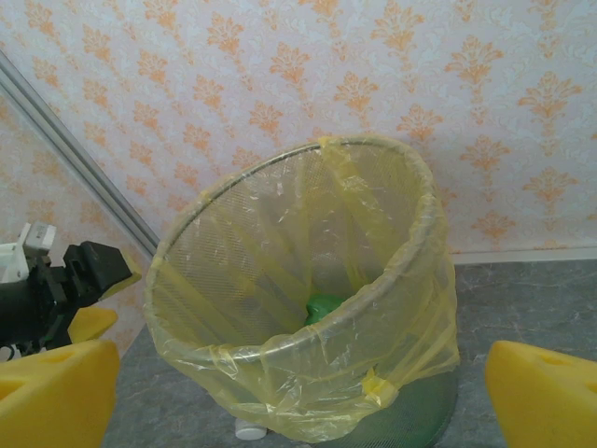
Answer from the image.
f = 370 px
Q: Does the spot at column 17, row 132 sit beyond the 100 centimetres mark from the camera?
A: No.
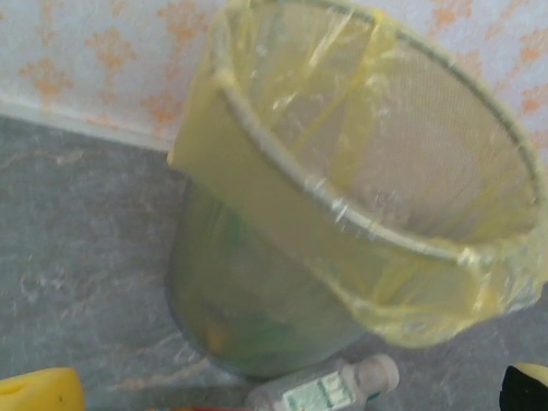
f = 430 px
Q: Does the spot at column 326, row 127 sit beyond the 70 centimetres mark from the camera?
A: No.
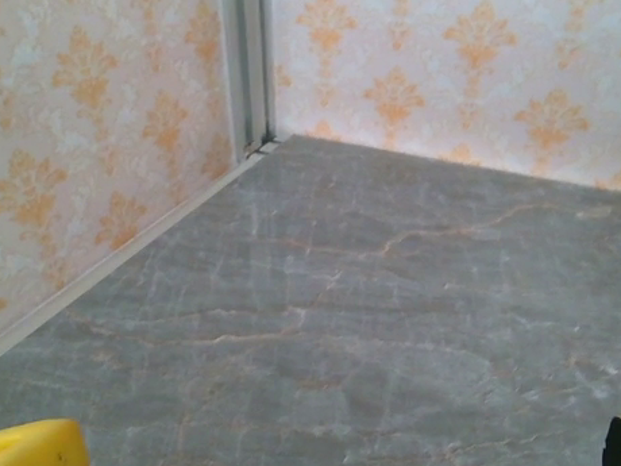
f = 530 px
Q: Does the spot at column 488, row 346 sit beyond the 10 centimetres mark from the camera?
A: Yes.
